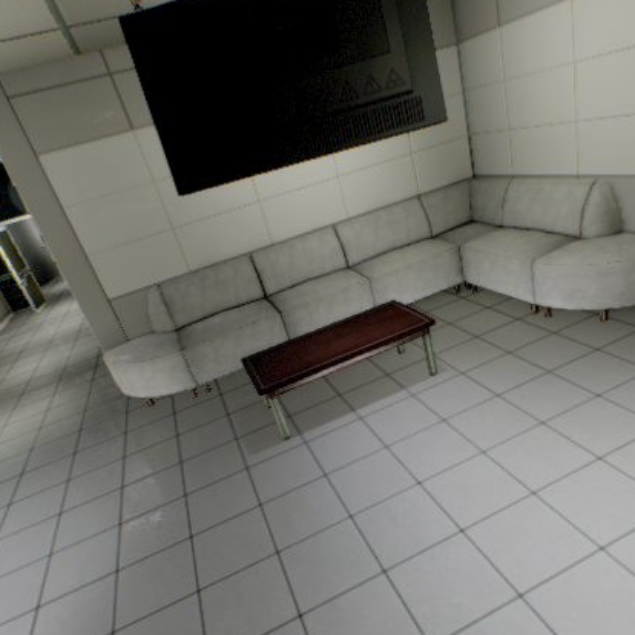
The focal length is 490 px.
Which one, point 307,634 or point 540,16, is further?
point 540,16

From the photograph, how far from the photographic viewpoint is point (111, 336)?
5.66 metres

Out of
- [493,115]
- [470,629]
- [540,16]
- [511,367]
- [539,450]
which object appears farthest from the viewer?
[493,115]

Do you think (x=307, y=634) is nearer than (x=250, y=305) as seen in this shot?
Yes

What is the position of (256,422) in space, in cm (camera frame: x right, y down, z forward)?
(-54, 98, 443)

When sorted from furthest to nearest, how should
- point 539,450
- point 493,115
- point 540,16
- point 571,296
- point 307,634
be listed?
point 493,115
point 540,16
point 571,296
point 539,450
point 307,634

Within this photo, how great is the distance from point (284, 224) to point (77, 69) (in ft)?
7.91

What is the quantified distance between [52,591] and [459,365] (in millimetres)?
3526

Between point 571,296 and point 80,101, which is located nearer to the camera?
point 571,296

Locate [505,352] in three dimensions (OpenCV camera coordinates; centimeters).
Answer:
(172, 33, 436)

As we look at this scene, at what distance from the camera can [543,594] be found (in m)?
2.14

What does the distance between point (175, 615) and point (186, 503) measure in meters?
1.00

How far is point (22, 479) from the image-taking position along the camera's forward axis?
4.67 m

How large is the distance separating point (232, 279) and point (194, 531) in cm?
308

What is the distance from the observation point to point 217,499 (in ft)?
11.6

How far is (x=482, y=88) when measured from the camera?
5940mm

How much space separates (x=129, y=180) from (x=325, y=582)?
4.46 meters

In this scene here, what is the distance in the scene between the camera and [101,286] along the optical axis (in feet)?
18.2

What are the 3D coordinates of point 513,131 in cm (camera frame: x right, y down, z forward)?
(221, -205, 567)

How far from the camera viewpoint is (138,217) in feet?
18.0

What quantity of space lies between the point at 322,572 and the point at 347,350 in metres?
1.84

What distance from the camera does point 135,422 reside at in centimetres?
513

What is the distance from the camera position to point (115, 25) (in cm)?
438
